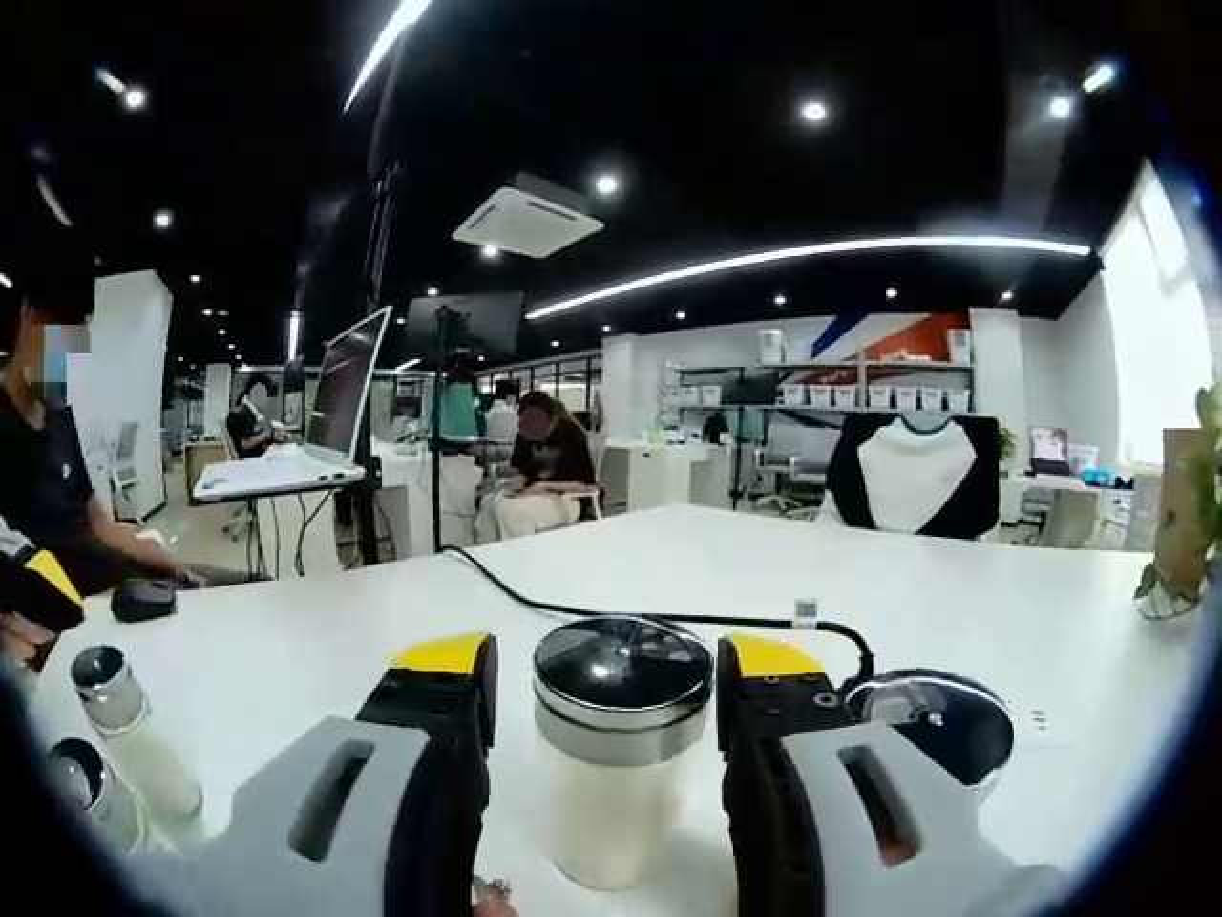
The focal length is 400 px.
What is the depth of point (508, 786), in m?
0.159
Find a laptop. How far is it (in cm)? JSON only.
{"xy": [346, 396], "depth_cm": 53.3}
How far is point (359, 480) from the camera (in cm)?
49.6
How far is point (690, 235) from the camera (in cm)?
353.2
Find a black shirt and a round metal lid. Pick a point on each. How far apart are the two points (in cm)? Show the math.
Black shirt: at (562, 457), depth ≈ 212.5 cm
Round metal lid: at (608, 663), depth ≈ 10.6 cm
Difference across the image ≈ 24.0 cm
Depth difference = 212.5 − 10.6 = 201.9 cm
Straight-line distance = √(difference across the image² + depth difference²) = √(24.0² + 201.9²) = 203.3 cm
